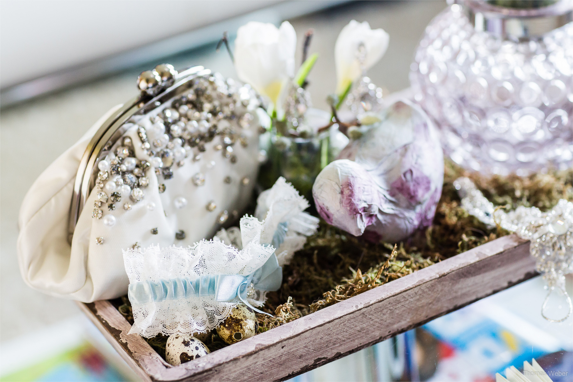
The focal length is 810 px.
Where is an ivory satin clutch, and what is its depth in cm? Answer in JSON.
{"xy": [141, 182], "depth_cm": 55.7}
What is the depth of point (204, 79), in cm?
61.3
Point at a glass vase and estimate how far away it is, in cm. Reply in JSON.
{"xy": [300, 153], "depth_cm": 62.0}
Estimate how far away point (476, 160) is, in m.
0.688
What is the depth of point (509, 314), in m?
0.600
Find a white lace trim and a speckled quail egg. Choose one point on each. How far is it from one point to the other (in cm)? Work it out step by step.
White lace trim: at (217, 262), depth ≈ 53.3 cm
Speckled quail egg: at (184, 349), depth ≈ 51.0 cm
Difference across the image ≈ 5.6 cm
Depth difference = 53.3 − 51.0 = 2.3 cm
Straight-line distance = √(difference across the image² + depth difference²) = √(5.6² + 2.3²) = 6.1 cm
